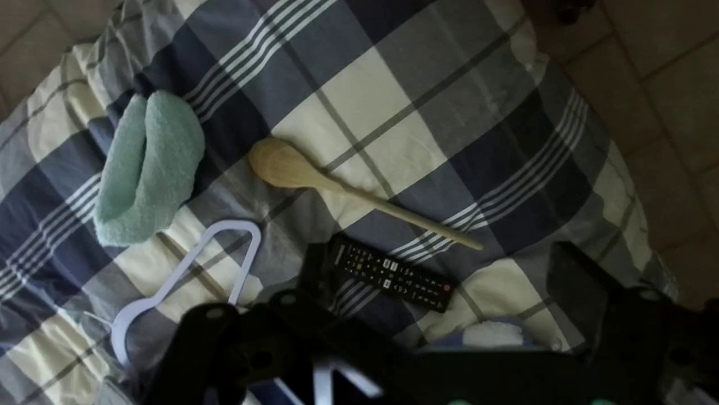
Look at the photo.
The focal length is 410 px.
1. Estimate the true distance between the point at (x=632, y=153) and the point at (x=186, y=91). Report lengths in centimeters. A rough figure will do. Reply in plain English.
The Euclidean distance from the point at (x=632, y=153) to the point at (x=186, y=91) measures 114 centimeters.
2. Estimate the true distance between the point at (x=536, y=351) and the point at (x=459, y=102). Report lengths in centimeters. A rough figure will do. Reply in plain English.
The Euclidean distance from the point at (x=536, y=351) to the point at (x=459, y=102) measures 41 centimeters.
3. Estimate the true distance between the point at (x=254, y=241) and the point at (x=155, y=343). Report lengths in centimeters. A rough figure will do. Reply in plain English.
The Euclidean distance from the point at (x=254, y=241) to the point at (x=155, y=343) measures 23 centimeters.
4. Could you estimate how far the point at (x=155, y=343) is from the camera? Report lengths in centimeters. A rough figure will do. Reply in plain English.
The point at (x=155, y=343) sits 57 centimeters from the camera.
